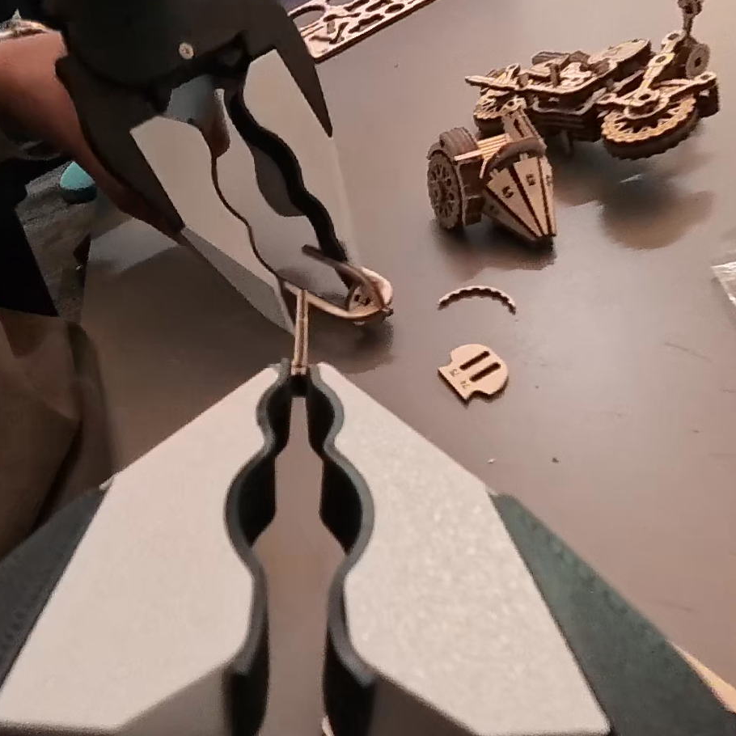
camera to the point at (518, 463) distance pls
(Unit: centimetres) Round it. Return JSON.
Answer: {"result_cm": 24}
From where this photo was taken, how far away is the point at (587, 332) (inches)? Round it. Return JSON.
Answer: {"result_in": 10}
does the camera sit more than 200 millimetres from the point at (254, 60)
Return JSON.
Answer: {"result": true}
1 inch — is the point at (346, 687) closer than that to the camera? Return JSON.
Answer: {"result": false}
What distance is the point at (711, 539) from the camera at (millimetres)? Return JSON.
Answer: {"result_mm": 205}
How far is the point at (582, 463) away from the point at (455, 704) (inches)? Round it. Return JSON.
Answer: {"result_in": 7}
